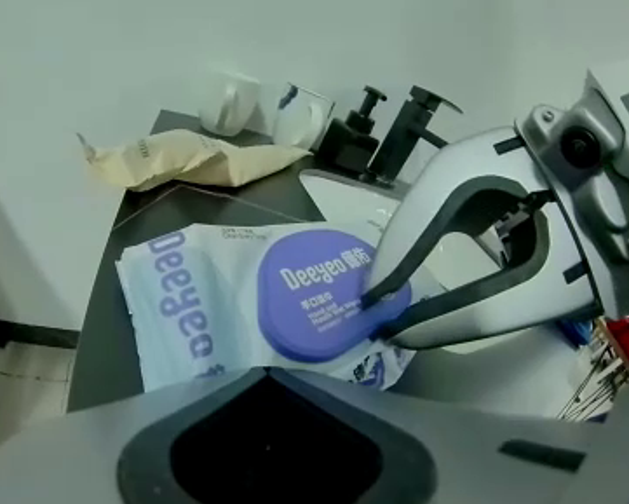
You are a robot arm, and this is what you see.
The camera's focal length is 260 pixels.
round purple lid position in the image ... x=314, y=293
nearest pick (the spot at pixel x=485, y=164, the spot at pixel x=176, y=208) ... The spot at pixel x=485, y=164
the spot at pixel x=269, y=220 or the whole wet wipes pack at x=175, y=325 nearer camera ... The whole wet wipes pack at x=175, y=325
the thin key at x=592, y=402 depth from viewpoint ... Thin key not found
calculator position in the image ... No calculator visible
